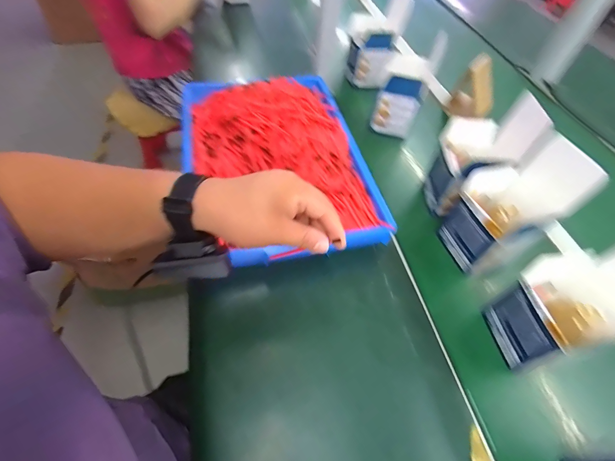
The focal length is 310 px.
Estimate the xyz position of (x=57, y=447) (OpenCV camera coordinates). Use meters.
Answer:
(-0.150, 0.130, 0.188)

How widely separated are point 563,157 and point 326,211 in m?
0.303

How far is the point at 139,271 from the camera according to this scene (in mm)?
959

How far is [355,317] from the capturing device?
0.431m

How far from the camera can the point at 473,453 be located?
329 mm

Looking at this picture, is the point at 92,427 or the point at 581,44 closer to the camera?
the point at 92,427

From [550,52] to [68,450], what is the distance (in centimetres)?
113.3

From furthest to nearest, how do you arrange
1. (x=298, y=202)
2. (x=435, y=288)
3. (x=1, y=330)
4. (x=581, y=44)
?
1. (x=581, y=44)
2. (x=435, y=288)
3. (x=298, y=202)
4. (x=1, y=330)

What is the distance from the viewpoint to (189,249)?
289mm

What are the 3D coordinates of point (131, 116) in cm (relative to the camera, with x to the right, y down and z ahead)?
(-66.4, -42.8, 118.3)

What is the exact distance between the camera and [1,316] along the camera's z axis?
0.201 meters

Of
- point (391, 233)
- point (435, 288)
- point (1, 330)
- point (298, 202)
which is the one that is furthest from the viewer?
point (435, 288)

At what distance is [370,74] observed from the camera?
2.390ft

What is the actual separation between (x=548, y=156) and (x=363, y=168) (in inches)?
9.62

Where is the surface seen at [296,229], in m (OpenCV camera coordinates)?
(-0.011, -0.001, 0.295)

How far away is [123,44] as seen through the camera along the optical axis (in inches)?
52.79

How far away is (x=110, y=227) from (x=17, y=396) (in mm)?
159

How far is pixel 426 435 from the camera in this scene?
34.0 centimetres

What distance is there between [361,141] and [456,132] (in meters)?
0.239

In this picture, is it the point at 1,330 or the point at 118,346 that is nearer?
the point at 1,330

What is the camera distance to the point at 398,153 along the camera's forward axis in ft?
2.168

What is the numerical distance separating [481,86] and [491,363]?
57.6 cm

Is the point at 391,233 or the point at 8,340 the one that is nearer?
the point at 8,340
